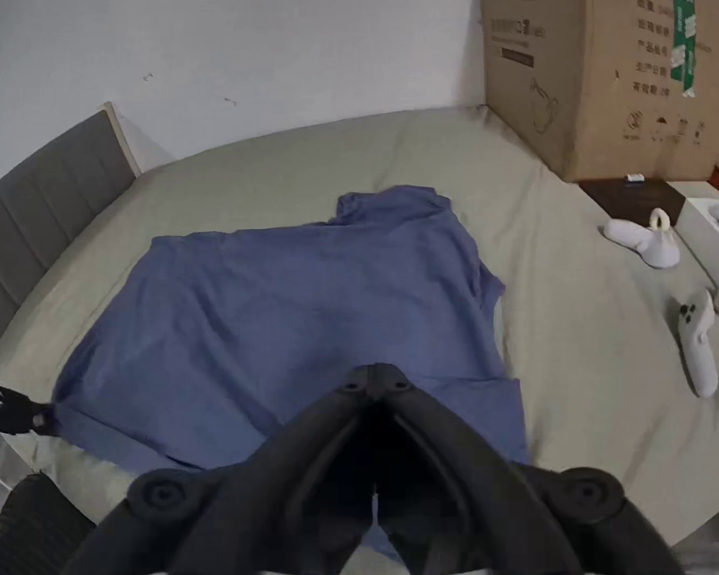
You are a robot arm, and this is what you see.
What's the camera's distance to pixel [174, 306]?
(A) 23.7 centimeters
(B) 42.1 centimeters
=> (B) 42.1 centimeters
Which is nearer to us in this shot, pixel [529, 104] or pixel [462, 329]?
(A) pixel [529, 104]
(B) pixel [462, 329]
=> (B) pixel [462, 329]
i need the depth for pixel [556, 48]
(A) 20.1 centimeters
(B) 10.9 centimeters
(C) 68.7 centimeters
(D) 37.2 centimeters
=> (D) 37.2 centimeters
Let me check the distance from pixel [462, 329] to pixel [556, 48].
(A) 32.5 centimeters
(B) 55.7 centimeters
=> (B) 55.7 centimeters
